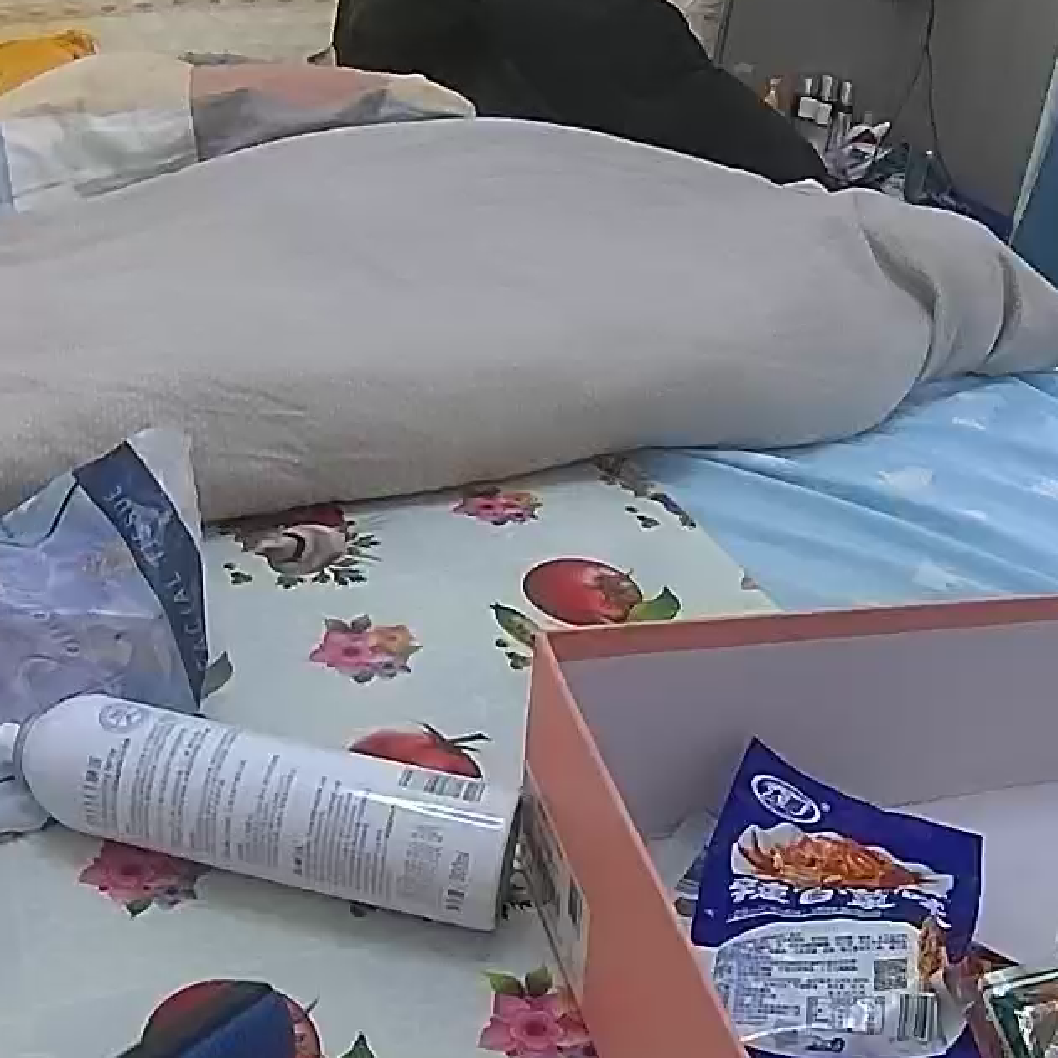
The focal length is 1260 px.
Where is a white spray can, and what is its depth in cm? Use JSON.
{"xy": [332, 822], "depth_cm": 46.9}
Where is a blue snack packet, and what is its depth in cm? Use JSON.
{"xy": [835, 912], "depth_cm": 46.4}
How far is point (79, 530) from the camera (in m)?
0.521
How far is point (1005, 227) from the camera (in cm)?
201.0
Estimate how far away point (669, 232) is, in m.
0.941
